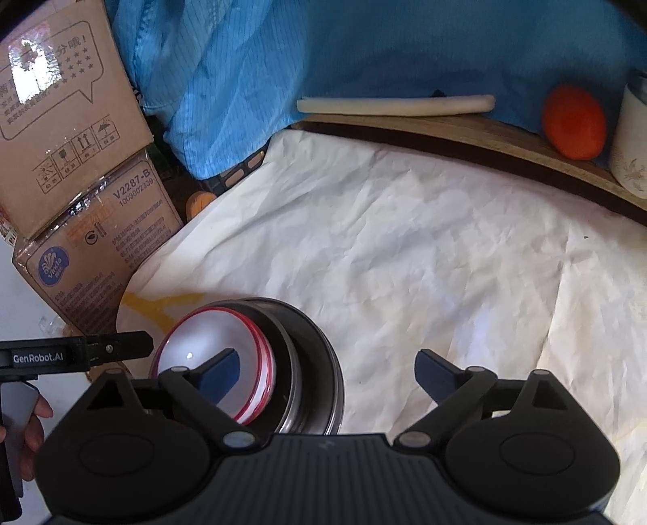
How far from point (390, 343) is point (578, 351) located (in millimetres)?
160

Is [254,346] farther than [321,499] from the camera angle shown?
Yes

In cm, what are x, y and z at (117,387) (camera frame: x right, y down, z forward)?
(-6.1, 3.1, 6.7)

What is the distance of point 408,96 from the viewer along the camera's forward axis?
29.5 cm

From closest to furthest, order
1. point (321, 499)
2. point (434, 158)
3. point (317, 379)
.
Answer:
point (321, 499)
point (317, 379)
point (434, 158)

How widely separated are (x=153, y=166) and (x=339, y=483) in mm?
375

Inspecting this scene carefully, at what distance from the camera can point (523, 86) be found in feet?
0.686

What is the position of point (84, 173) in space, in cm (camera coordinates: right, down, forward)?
(-22.6, -10.0, 19.7)

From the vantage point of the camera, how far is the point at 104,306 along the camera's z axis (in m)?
0.291

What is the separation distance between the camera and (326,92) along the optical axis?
0.328 m

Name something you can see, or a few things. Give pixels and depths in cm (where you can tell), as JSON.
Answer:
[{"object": "white stick", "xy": [395, 105], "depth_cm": 27.8}, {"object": "white cup", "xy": [630, 145]}]

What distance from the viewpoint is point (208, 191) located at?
0.363m

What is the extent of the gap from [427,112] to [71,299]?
447 mm

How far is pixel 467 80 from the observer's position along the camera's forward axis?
256 mm

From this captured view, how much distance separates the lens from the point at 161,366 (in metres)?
0.187

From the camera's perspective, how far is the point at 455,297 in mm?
229

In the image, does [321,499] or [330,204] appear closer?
[321,499]

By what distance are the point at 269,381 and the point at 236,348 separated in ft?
0.109
